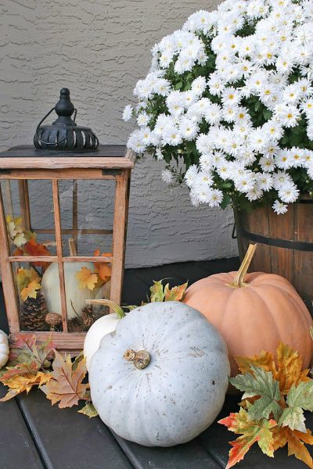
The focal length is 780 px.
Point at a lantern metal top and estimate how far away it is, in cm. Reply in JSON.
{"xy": [64, 130], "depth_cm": 160.5}
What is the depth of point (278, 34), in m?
1.55
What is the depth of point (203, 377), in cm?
135.9
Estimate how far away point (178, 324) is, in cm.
141.6
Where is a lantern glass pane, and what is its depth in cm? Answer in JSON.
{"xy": [87, 215], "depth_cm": 163.4}
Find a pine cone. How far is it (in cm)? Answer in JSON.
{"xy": [34, 314], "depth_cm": 164.8}
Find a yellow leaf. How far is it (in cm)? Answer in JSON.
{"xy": [278, 370], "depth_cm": 145.3}
